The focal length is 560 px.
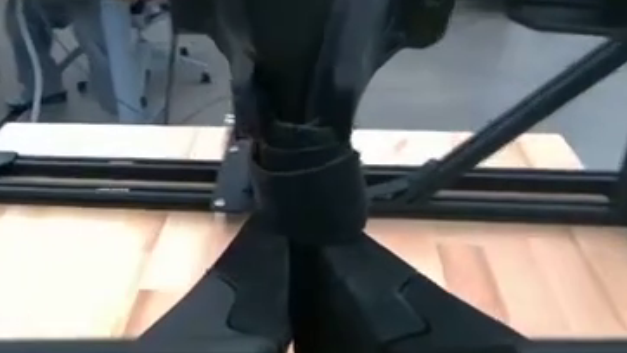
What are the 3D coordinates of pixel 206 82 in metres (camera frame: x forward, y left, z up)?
(2.627, 0.514, 0.453)

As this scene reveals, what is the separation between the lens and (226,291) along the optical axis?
70mm

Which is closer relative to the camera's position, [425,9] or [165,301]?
[425,9]

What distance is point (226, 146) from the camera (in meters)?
0.705

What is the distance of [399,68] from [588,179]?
2.559 metres

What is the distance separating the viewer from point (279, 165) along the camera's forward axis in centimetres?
9.1

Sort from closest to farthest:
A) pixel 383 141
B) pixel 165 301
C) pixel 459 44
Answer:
pixel 165 301 < pixel 383 141 < pixel 459 44

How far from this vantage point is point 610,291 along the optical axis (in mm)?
537

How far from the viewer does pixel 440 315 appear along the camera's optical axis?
0.220ft

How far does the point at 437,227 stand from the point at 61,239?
390 millimetres

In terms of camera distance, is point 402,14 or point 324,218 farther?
point 402,14

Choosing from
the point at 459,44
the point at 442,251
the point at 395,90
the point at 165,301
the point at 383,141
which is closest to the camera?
the point at 165,301

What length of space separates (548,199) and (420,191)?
0.458 ft

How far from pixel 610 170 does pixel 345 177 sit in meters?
0.644

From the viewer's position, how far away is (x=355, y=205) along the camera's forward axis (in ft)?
0.306

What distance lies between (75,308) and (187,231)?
138mm

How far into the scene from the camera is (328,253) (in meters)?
0.087

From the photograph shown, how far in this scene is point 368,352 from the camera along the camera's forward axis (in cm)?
6.9

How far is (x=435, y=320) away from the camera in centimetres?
6.6

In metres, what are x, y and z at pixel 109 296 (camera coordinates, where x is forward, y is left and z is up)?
(0.503, 0.187, -0.110)

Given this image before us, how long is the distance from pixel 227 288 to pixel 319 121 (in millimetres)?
34

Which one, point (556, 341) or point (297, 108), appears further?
point (297, 108)

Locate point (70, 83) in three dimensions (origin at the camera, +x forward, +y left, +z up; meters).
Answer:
(2.659, 1.219, 0.461)
